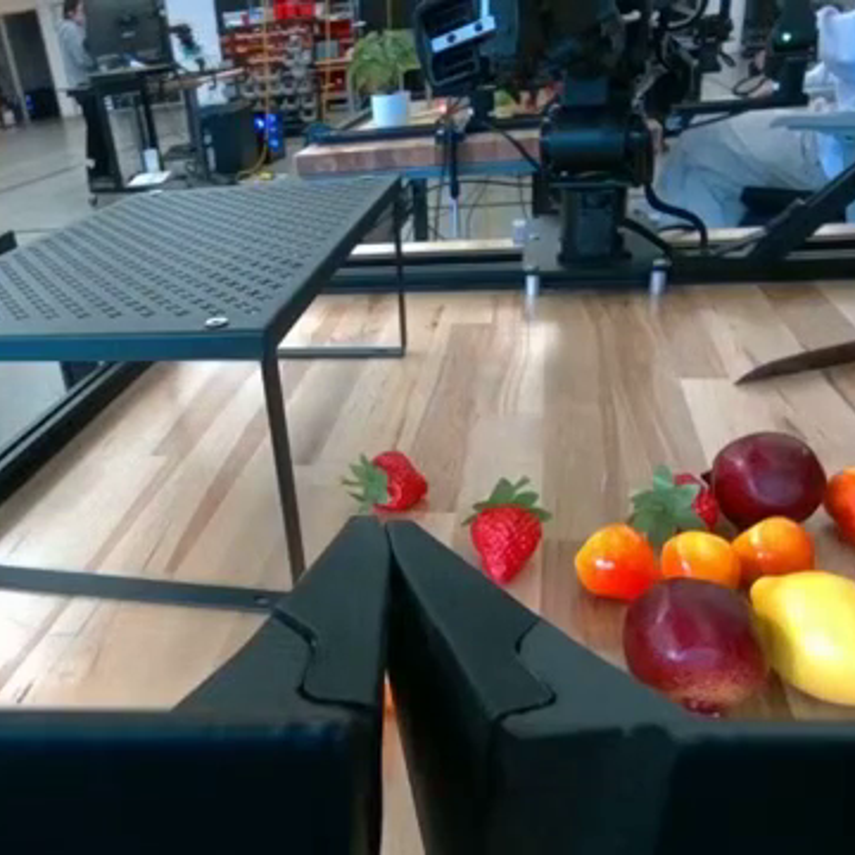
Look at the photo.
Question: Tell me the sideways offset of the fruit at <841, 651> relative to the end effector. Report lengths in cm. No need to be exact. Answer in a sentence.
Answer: The horizontal offset in the image from the tool tip to the fruit at <841, 651> is 17 centimeters to the right.

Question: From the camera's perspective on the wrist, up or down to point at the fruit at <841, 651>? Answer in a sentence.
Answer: Pointing the TCP at the fruit at <841, 651> means moving it in the image down.

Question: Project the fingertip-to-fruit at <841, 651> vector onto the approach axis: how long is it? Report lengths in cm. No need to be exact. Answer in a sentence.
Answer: Moving straight along its axis, the tool tip reaches the level of the fruit at <841, 651> after 13 centimeters.

